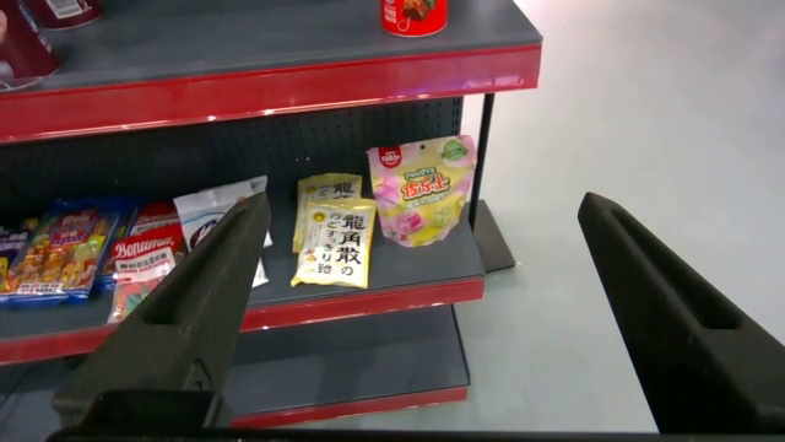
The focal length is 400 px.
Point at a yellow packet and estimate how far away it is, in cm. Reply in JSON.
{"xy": [334, 262], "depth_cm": 70.6}
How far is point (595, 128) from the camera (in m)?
1.715
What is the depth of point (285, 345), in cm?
105.5
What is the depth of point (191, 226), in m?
0.736
